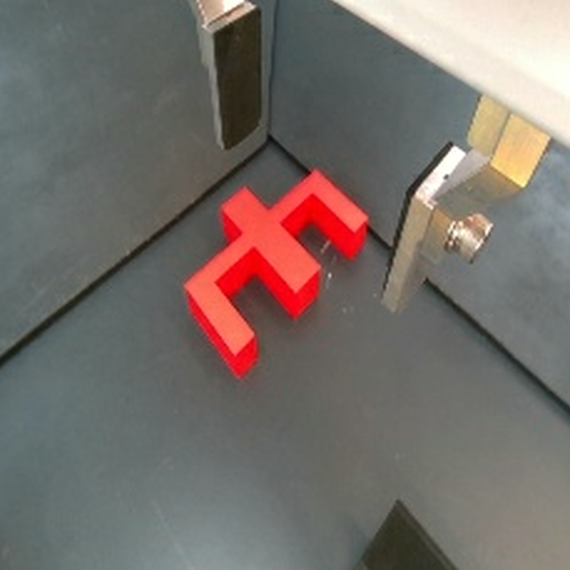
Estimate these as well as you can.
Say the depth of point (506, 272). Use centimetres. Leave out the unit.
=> 31.9
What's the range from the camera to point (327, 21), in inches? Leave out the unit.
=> 16.0
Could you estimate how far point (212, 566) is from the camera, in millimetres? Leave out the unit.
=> 255
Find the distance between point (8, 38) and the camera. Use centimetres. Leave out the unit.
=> 30.4
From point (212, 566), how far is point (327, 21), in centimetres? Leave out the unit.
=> 38.9
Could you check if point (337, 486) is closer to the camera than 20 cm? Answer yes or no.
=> no
